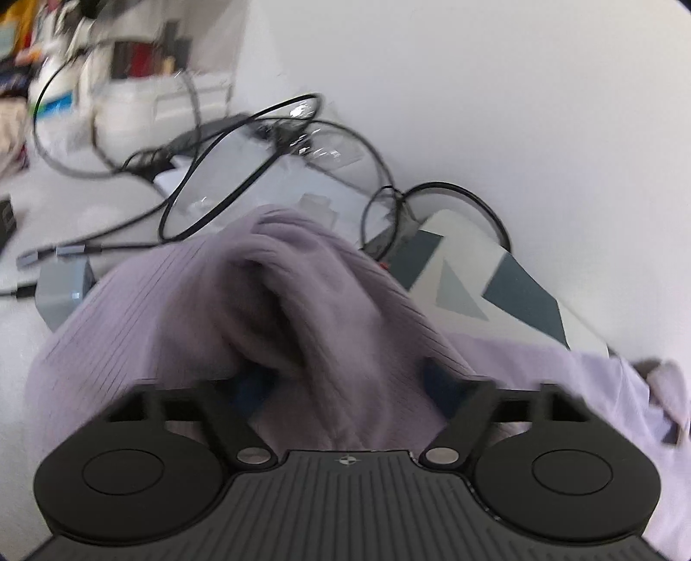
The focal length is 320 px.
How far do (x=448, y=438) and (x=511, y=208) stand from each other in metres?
0.28

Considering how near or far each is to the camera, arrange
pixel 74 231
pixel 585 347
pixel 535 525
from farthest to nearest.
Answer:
pixel 585 347
pixel 74 231
pixel 535 525

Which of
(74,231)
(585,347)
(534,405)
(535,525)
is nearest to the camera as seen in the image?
(535,525)

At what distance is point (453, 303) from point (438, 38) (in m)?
0.25

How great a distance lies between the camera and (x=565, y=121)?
0.21m

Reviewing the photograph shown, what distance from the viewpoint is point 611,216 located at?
230 mm

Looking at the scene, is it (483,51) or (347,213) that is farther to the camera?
(347,213)

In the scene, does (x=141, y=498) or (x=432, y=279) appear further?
(x=432, y=279)

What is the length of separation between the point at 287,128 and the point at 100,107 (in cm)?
23.8

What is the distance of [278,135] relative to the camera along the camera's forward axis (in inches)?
13.80

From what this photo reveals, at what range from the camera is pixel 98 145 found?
0.27 metres

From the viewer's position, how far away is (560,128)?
0.719ft

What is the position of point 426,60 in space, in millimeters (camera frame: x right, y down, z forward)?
(75, -218, 247)

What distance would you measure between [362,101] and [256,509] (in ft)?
1.16

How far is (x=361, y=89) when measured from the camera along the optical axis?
0.971ft

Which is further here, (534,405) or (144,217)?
(144,217)

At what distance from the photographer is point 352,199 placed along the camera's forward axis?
0.35 meters

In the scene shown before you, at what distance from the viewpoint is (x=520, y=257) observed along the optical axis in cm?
30.9

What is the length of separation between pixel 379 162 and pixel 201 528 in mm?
353

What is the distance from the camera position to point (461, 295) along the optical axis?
0.950 feet

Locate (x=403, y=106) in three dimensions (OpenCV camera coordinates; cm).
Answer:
(5.6, -18.4, 28.9)

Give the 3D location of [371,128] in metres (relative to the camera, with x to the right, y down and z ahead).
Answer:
(0.025, -0.172, 0.319)
